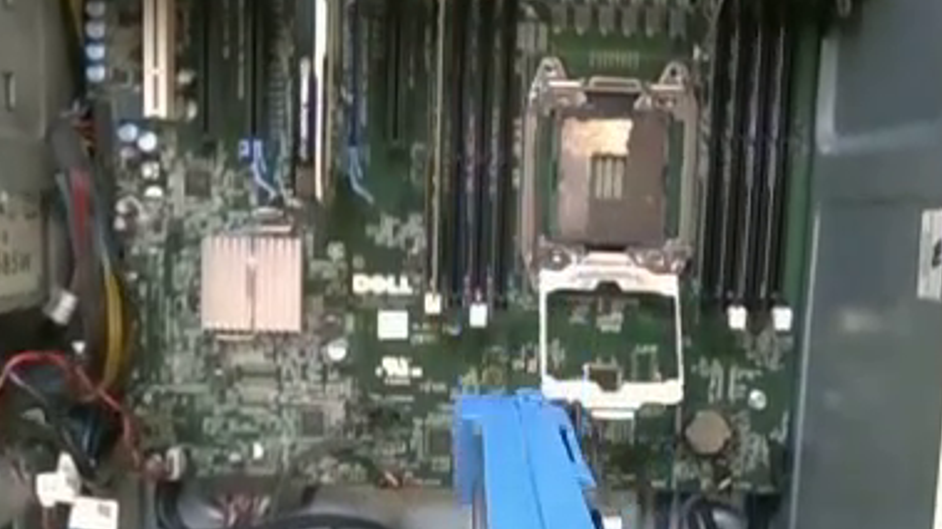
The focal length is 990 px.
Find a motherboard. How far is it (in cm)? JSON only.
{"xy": [453, 108], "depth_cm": 43.4}
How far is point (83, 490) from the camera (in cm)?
41.0
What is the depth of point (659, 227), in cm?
44.5
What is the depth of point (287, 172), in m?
0.439
